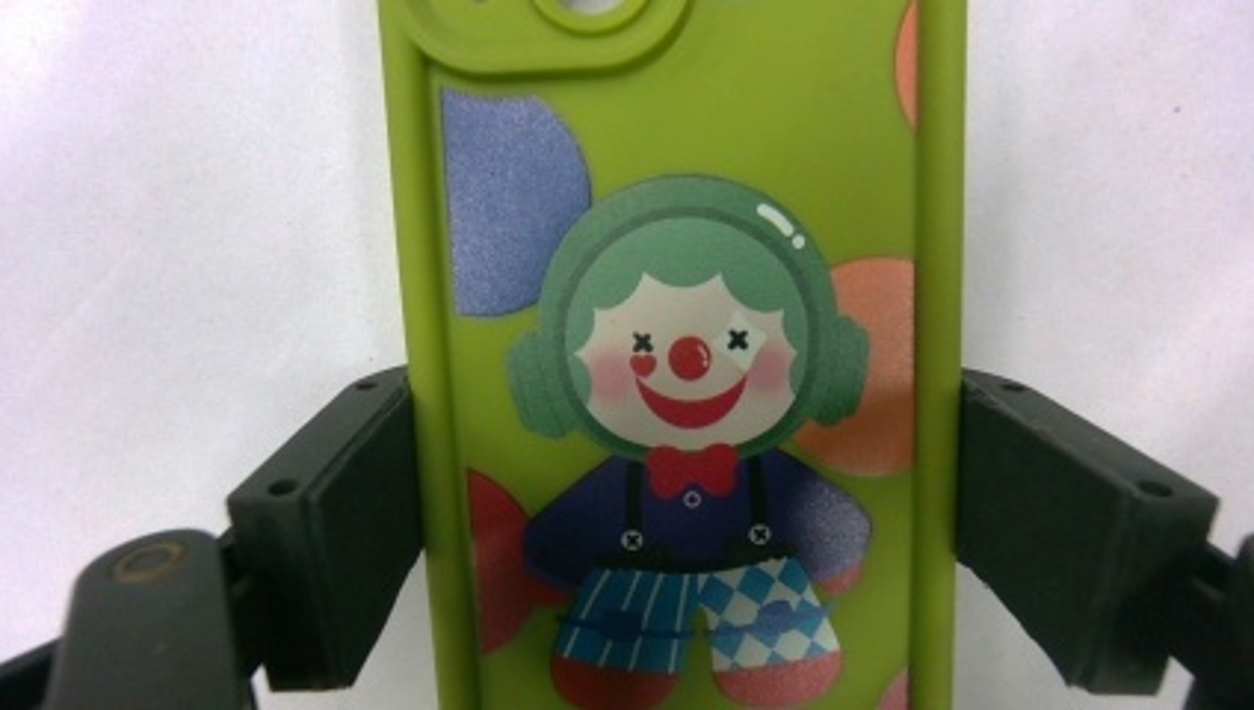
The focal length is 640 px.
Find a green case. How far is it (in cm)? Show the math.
Position in the image: (675, 161)
Endpoints: (409, 355), (956, 355)
Size in the image = 956 − 409 = 547 px
Physical size ≈ 6.6 cm
Distance from the camera = focal length × physical size ÷ size in the image = 640 × 6.6 ÷ 547 = 7.7 cm
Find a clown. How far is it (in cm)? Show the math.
Position in the image: (693, 350)
Endpoints: (684, 178), (692, 637)
Size in the image = √((692 − 684)² + (637 − 178)²) = 459 px
Physical size ≈ 5.6 cm
Distance from the camera = focal length × physical size ÷ size in the image = 640 × 5.6 ÷ 459 = 7.8 cm
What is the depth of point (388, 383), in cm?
8.1
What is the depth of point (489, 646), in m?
0.082
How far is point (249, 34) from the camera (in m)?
0.093
